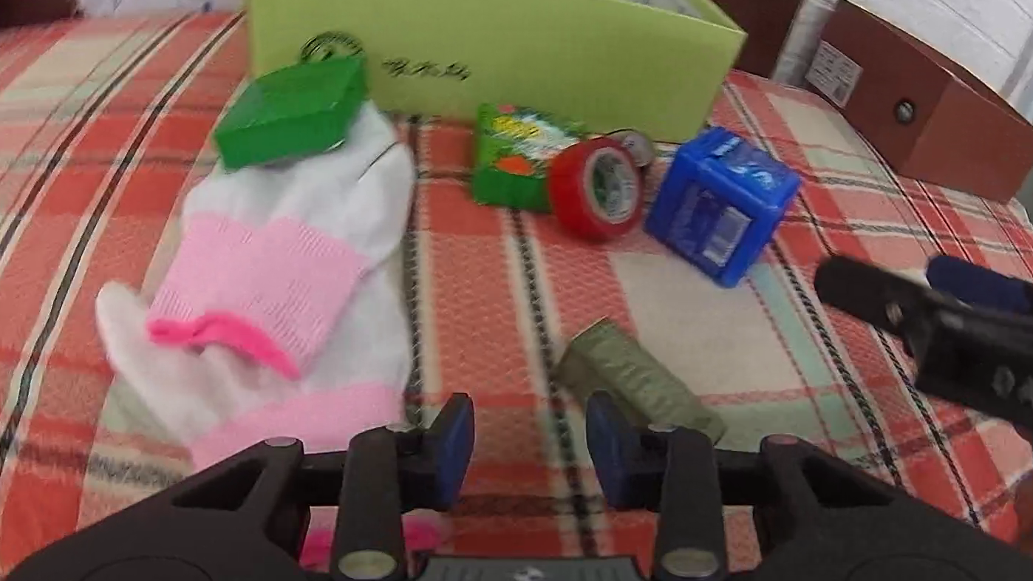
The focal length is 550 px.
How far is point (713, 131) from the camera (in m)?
0.265
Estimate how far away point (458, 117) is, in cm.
30.4
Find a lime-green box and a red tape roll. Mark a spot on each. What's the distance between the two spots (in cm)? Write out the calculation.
Lime-green box: at (463, 12), depth ≈ 25.4 cm
Red tape roll: at (595, 182), depth ≈ 24.9 cm
Gap across the image ≈ 10.9 cm
Depth gap = 25.4 − 24.9 = 0.5 cm
Distance = √(gap across the image² + depth gap²) = √(10.9² + 0.5²) = 10.9 cm
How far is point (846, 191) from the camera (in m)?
0.370
